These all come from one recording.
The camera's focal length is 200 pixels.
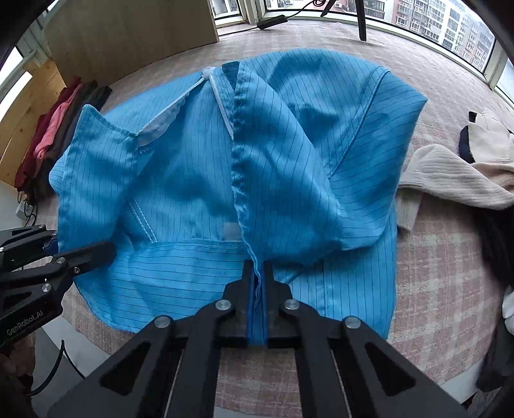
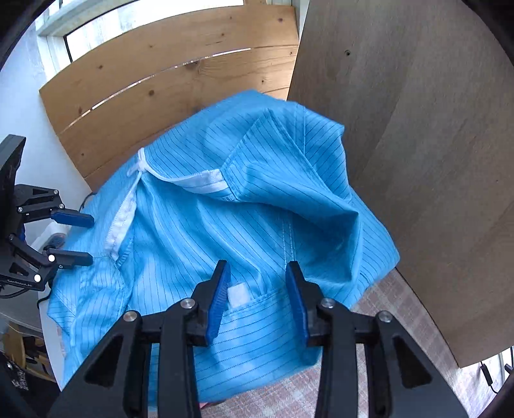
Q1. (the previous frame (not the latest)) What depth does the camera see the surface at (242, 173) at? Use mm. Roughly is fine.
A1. 101 mm

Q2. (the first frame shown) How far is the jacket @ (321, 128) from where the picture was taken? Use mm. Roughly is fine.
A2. 115 mm

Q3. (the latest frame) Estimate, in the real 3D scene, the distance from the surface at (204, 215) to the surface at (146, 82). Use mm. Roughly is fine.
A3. 264 mm

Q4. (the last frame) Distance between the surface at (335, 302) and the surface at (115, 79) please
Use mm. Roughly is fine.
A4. 368 mm

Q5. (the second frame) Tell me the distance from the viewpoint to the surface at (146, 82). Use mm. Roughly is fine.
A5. 225 mm

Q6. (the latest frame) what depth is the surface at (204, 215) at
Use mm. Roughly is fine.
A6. 142 mm

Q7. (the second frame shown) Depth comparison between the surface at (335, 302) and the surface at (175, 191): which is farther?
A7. The surface at (175, 191)

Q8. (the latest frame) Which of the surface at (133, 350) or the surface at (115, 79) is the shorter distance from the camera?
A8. The surface at (133, 350)

